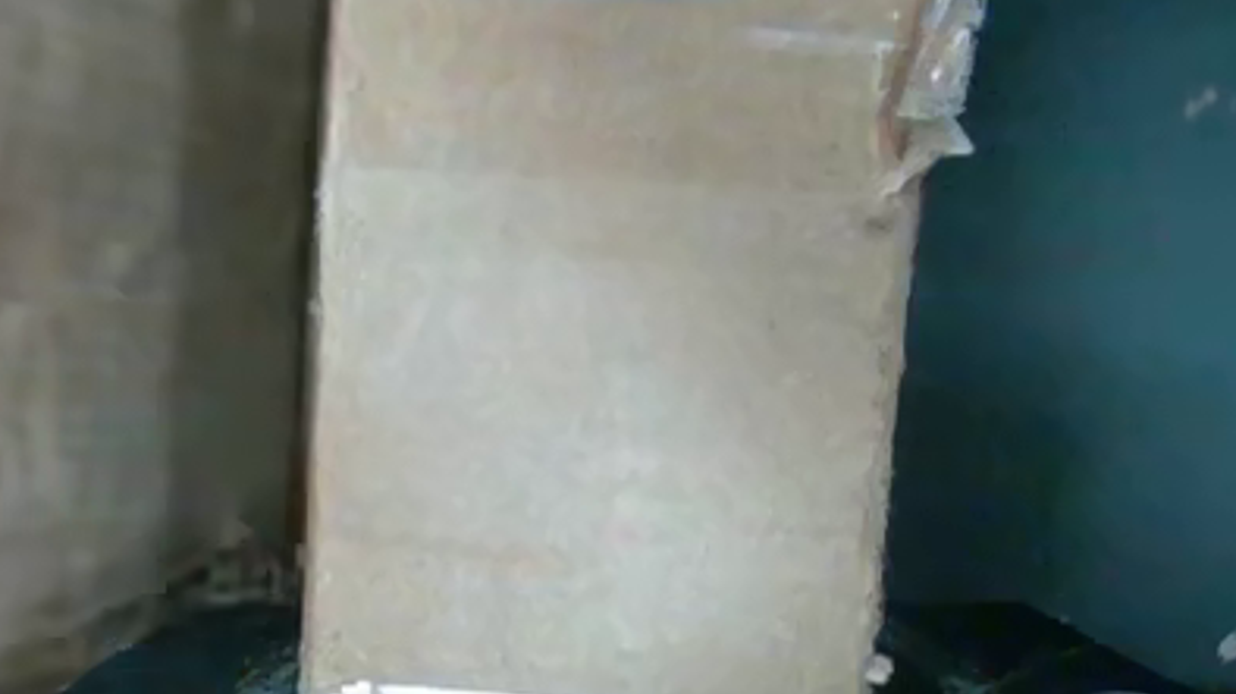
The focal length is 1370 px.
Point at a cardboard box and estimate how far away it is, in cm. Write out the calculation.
Pixel: (654, 7)
Endpoints: (314, 423), (887, 457)
Span in pixels = sqrt((887 - 314)^2 + (457 - 423)^2) = 574 px
Physical span ≈ 5.4 cm
Distance from the camera = focal length * physical span / span in pixels = 1370 * 5.4 / 574 = 12.9 cm
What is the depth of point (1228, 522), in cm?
24.5
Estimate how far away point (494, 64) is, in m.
0.126
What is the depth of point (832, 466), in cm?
12.9
